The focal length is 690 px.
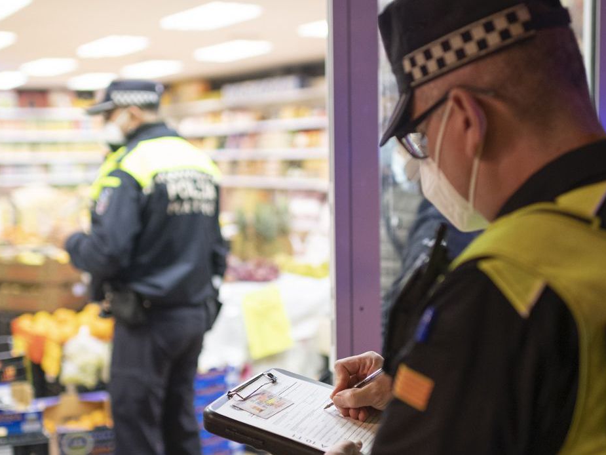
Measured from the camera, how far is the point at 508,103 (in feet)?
2.73

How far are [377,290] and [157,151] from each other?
1501 mm

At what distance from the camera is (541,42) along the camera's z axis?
85cm

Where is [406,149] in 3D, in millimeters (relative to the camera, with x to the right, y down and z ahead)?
(157, -118, 1051)

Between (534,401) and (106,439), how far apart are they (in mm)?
2907

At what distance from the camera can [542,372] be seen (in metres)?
0.70

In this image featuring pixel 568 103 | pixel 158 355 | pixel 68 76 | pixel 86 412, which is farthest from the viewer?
pixel 68 76

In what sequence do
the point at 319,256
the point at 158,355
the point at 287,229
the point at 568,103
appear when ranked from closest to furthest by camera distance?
the point at 568,103 < the point at 158,355 < the point at 319,256 < the point at 287,229

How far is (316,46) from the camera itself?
7.67 meters

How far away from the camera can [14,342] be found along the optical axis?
157 inches

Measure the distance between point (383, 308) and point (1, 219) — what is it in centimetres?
532

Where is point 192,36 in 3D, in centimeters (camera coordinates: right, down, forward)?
(-109, -189, 683)

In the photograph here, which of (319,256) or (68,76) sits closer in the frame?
(319,256)

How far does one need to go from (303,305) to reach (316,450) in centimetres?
305

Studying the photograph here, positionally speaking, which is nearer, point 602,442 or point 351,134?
point 602,442

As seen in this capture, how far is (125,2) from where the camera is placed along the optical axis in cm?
536

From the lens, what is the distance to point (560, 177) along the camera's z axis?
2.61 feet

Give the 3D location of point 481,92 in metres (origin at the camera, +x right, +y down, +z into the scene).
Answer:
(0.22, -0.17, 0.85)

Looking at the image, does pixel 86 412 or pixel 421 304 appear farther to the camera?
pixel 86 412

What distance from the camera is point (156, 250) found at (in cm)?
300

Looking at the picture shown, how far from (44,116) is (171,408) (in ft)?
23.5

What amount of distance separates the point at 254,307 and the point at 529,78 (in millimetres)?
3114

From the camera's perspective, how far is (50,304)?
13.6 feet
